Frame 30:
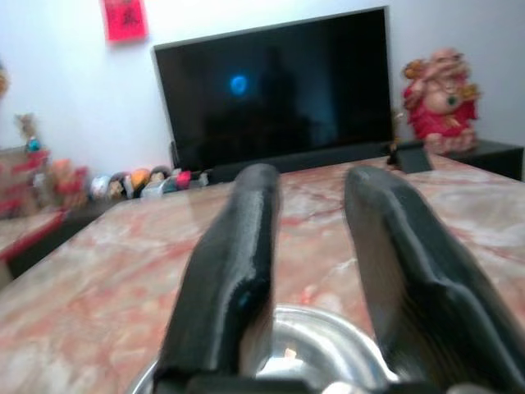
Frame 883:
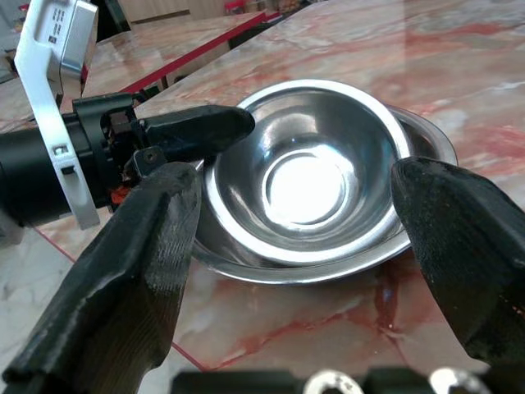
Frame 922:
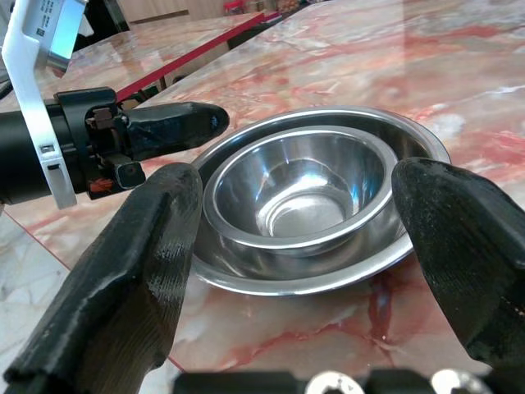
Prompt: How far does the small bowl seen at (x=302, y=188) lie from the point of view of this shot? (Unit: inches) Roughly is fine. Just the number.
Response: 9

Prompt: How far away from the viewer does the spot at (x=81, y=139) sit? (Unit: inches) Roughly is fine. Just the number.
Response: 7

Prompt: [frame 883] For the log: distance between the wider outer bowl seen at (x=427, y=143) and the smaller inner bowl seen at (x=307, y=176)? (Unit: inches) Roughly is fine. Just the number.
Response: 3

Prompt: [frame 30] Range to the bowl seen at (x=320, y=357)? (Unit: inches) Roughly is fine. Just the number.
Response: 9

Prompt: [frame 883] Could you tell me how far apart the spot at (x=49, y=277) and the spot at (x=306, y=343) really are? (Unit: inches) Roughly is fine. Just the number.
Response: 9

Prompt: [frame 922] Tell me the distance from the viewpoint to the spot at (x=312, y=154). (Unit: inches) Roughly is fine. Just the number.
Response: 9

